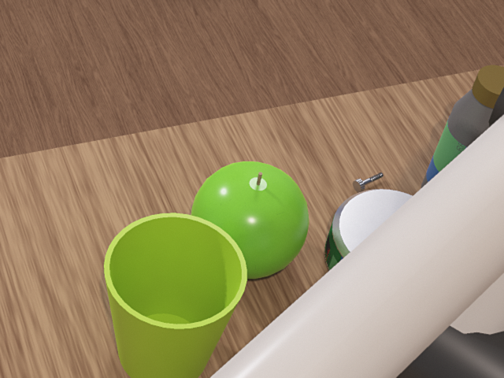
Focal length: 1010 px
Let me know the depth of the cup located at (172, 289).
[a] 64.4 centimetres
[b] 104.1 centimetres
[c] 168.4 centimetres
[a]

Find the depth of the surface at (442, 1).
[a] 240.4 centimetres
[b] 138.7 centimetres
[c] 80.0 centimetres
[a]

Tell me how far it is between the cup located at (172, 289) and the bolt located at (361, 184).
[a] 18.5 centimetres
[b] 11.3 centimetres
[a]

